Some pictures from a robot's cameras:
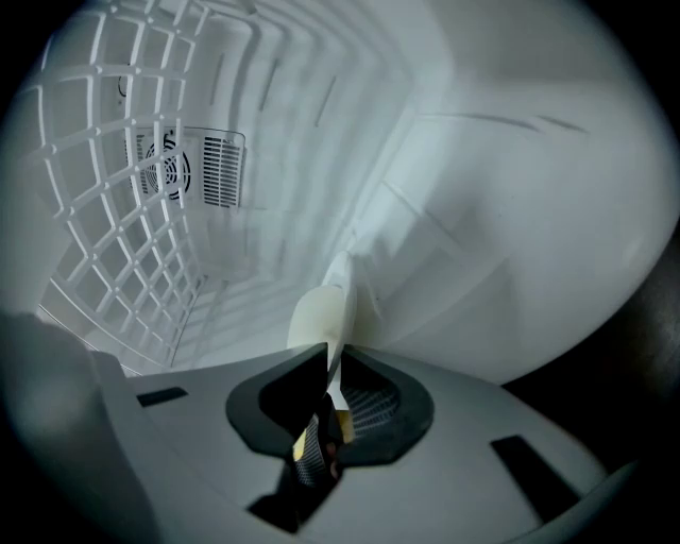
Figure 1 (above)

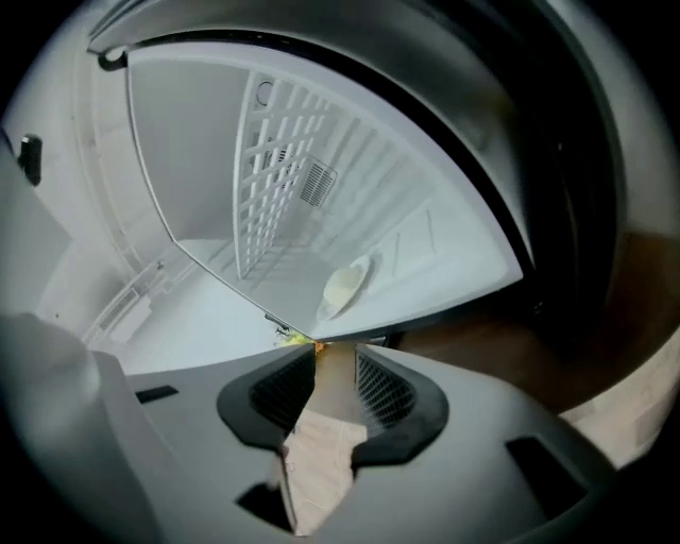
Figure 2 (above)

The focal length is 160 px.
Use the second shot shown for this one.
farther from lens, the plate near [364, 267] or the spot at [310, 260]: The spot at [310, 260]
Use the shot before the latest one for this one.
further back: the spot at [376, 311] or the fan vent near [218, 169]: The fan vent near [218, 169]
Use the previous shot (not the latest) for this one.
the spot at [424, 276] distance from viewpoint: 8.4 cm
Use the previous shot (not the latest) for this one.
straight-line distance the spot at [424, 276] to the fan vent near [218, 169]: 24.0 cm
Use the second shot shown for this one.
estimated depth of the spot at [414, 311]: 14.6 cm
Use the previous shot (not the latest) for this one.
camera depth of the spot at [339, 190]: 18.4 cm
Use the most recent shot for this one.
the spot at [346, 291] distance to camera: 27.8 cm
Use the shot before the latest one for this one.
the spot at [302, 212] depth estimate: 20.3 cm
